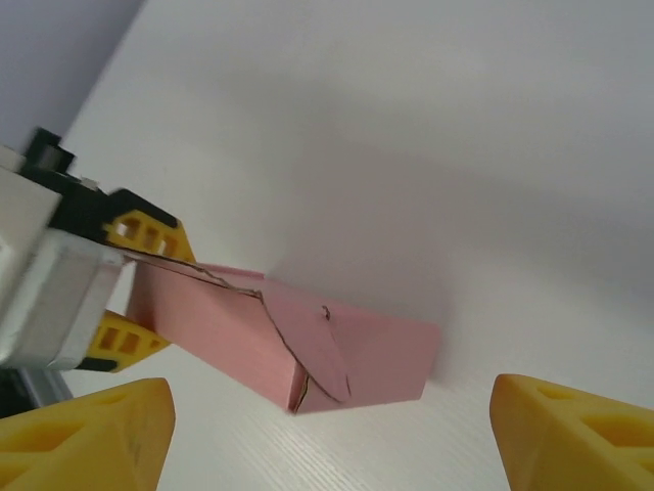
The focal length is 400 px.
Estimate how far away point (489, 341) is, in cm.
22.5
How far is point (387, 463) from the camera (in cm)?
23.2
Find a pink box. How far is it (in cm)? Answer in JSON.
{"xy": [243, 340], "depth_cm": 15.4}
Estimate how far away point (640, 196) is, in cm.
21.0
